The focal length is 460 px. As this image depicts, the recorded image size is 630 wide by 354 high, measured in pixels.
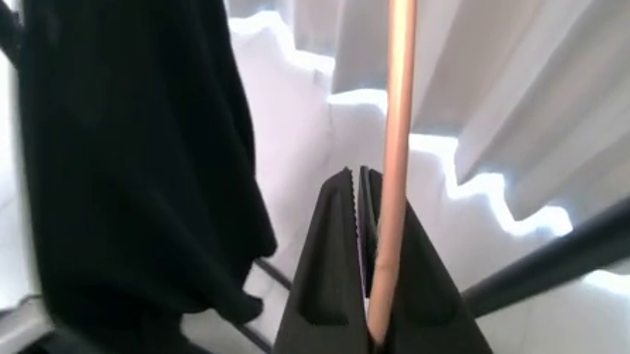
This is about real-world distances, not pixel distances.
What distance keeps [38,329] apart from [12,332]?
4.3 centimetres

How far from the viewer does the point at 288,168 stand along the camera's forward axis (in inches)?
48.95

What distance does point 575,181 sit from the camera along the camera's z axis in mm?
1007

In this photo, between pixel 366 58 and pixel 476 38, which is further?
pixel 366 58

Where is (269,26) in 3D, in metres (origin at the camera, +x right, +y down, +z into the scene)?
(-0.139, -0.458, 1.402)

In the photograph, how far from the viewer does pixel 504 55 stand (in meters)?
0.93

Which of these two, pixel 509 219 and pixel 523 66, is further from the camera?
pixel 509 219

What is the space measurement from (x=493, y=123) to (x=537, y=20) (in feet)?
0.95

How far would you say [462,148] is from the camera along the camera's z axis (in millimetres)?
1203

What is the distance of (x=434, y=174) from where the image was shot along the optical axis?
4.086 feet

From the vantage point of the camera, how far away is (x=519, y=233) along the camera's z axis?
45.36 inches

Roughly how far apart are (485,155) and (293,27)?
641 mm

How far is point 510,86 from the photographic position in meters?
0.95

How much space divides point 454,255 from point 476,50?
19.57 inches

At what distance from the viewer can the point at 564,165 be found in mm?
1001

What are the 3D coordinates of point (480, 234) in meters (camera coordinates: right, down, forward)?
(0.424, 0.149, 1.149)

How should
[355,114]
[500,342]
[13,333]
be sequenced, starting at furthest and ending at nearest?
1. [355,114]
2. [500,342]
3. [13,333]

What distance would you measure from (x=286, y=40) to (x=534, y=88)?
0.74 metres

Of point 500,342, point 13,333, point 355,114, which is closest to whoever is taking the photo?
point 13,333

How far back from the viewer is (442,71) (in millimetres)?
1036

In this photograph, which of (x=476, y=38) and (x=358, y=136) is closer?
(x=476, y=38)

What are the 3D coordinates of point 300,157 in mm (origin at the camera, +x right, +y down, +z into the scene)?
(-40, -53, 1259)
